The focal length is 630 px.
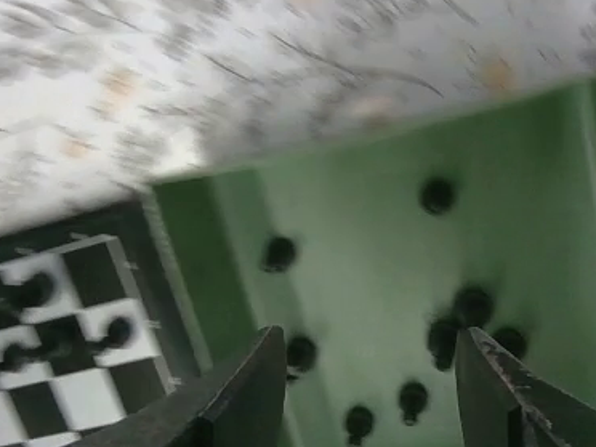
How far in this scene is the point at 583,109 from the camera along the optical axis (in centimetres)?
26.1

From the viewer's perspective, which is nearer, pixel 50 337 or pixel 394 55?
pixel 394 55

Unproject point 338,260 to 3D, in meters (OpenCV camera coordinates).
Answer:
(0.020, 0.018, 0.303)

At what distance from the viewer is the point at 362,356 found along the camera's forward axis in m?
0.311

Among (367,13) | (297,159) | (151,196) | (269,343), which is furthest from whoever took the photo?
(297,159)

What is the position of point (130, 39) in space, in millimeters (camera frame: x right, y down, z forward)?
(-77, -85, 308)

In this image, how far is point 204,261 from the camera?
0.284 m

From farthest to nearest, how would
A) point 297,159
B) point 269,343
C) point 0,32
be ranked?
point 0,32 > point 297,159 > point 269,343

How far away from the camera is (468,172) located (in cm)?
27.9

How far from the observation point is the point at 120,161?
32.3cm

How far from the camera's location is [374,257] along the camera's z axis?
0.980 ft

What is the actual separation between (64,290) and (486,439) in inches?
10.41

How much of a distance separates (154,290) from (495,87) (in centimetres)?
18.8

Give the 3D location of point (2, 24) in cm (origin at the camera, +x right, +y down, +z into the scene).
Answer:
(-14.0, -9.4, 32.3)

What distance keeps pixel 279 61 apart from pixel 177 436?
0.233 metres

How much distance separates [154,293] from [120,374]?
0.163 feet

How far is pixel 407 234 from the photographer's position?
29.2 cm

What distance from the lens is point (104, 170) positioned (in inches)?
12.83

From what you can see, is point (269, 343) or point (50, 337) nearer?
point (269, 343)

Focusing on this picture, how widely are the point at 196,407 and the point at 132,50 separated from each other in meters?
0.247

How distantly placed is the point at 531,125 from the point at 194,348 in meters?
0.197

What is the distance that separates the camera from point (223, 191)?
310mm

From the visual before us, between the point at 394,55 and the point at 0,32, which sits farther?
the point at 0,32
